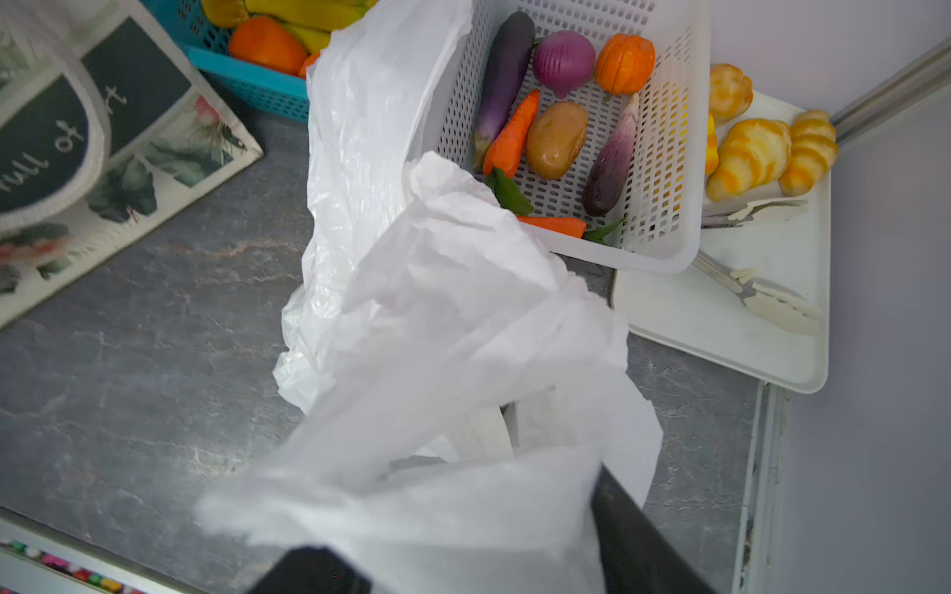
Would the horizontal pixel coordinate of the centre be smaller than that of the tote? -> No.
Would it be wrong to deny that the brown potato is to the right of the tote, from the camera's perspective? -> Yes.
